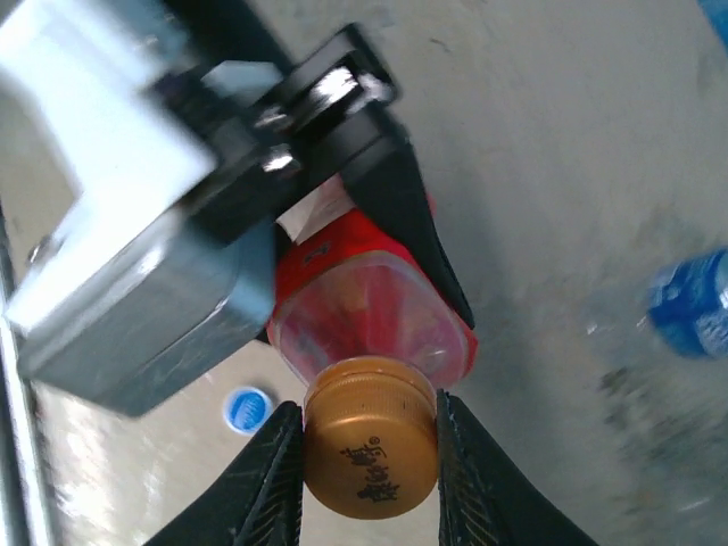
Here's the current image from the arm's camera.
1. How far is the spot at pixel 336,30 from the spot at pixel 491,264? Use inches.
I get 9.8 in.
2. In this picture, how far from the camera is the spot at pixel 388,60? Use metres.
Looks like 0.395 m.
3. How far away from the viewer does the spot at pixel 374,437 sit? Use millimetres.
It's about 83 mm away.
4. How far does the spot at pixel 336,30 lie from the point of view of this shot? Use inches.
15.5 in.
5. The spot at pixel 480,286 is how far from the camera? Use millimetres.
349 mm from the camera.
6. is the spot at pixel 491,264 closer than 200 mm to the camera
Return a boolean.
False
